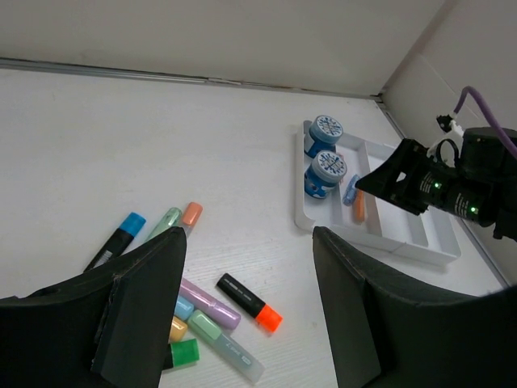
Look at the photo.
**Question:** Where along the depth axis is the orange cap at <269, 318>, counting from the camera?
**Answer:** 16.9 in.

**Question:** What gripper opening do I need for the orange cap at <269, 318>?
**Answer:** 1.2 in.

